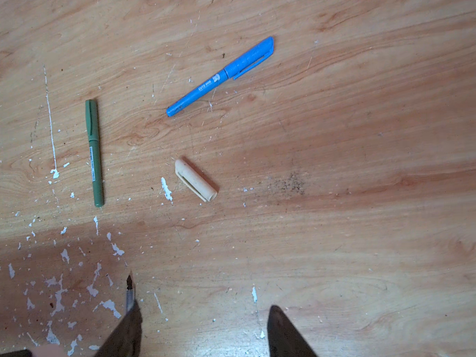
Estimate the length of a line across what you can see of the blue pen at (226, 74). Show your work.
Real span ~ 13.6 cm
Opposite edges: (168, 115), (273, 43)
Apparent span = sqrt((273 - 168)**2 + (115 - 43)**2) = 127 px
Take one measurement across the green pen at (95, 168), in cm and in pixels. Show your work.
Real span ~ 13.6 cm
Opposite edges: (90, 99), (99, 206)
Apparent span = sqrt((99 - 90)**2 + (206 - 99)**2) = 107 px
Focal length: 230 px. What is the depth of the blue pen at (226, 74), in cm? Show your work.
Depth = focal length * real span / apparent span = 230 * 13.6 / 127 = 24.6 cm
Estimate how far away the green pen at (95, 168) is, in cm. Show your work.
Depth = focal length * real span / apparent span = 230 * 13.6 / 107 = 29.2 cm
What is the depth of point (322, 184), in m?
0.220
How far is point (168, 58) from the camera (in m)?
0.295
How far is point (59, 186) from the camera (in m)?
0.319
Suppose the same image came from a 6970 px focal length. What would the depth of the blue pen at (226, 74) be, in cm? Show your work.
Depth = focal length * real span / apparent span = 6970 * 13.6 / 127 = 746.4 cm
